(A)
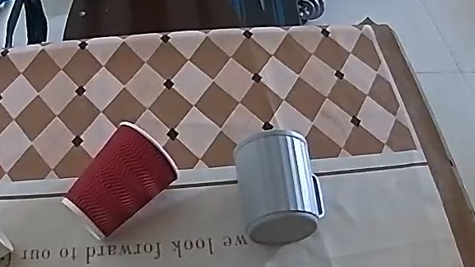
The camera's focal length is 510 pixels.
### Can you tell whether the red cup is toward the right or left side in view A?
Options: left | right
left

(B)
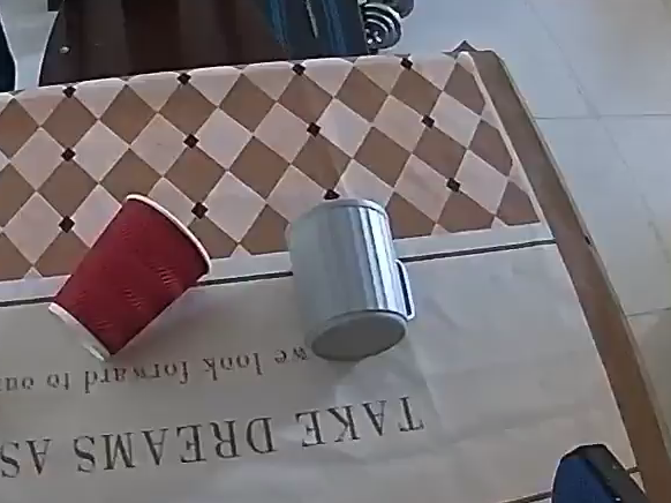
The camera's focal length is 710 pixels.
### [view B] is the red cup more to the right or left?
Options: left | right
left

